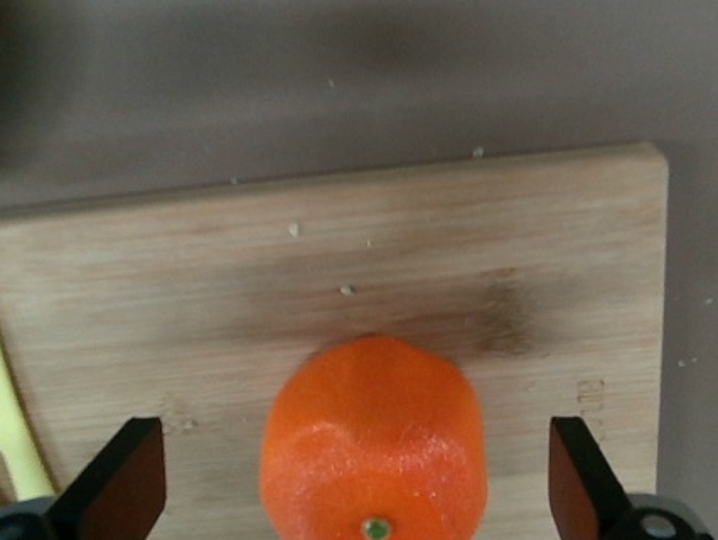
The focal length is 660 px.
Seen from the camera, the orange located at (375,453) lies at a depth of 7.1 inches.
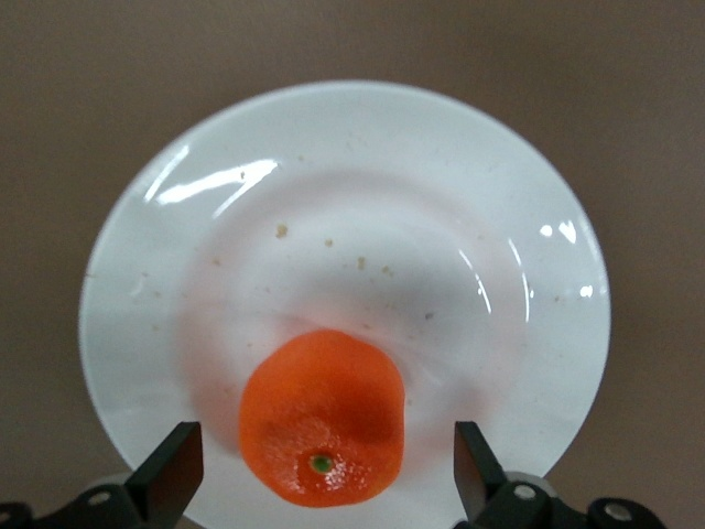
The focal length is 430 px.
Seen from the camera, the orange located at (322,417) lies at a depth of 6.1 inches.
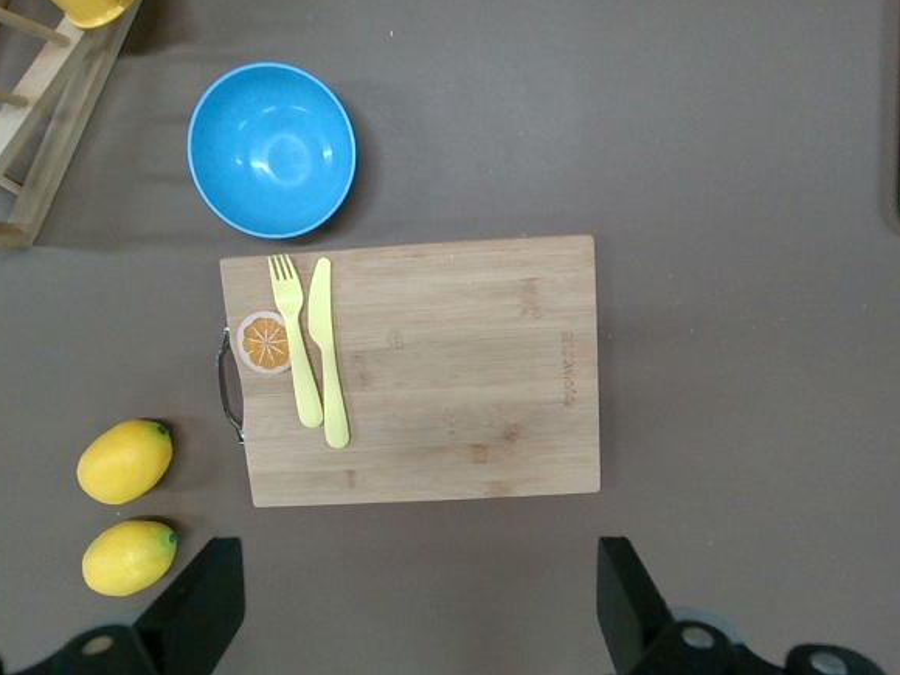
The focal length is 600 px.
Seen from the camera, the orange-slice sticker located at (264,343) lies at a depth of 21.1 inches.
